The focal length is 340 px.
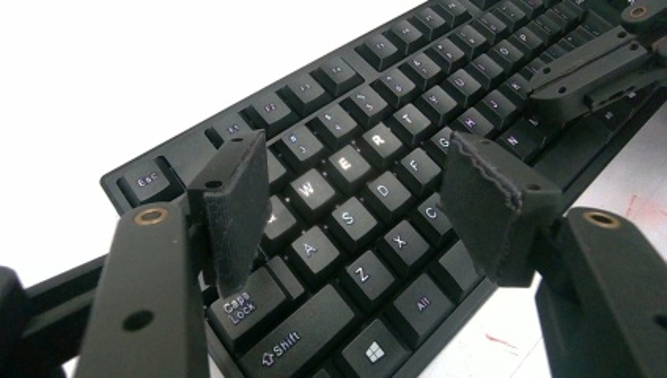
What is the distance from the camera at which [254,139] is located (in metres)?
0.10

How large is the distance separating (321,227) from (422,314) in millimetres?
47

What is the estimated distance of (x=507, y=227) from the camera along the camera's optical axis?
0.248ft

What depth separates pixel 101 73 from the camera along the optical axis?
16.9cm

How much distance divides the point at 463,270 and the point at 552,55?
136 millimetres

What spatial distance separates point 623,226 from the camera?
0.07 m

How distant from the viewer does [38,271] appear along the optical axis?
0.12 metres

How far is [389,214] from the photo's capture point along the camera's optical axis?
132mm

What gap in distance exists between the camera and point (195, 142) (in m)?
0.14

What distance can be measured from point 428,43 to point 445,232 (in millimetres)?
108

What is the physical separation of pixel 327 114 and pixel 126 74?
0.11m

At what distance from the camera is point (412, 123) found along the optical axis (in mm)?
151

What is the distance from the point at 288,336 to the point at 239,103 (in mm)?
97

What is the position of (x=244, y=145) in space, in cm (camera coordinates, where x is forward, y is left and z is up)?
(9.7, 2.5, 1.2)

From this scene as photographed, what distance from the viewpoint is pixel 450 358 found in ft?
0.42

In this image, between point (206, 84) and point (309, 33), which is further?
point (309, 33)

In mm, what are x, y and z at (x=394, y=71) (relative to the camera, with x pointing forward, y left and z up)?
(163, -30, 56)

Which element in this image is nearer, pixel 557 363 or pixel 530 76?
pixel 557 363

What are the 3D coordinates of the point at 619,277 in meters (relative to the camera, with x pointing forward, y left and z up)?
(0.056, -0.048, -0.015)

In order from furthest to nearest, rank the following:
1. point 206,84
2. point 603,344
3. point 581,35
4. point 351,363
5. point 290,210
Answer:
point 581,35 > point 206,84 > point 290,210 > point 351,363 > point 603,344

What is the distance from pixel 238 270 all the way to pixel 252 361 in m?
0.04

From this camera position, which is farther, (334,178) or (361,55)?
(361,55)

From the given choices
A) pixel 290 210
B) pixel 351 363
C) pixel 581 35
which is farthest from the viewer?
pixel 581 35
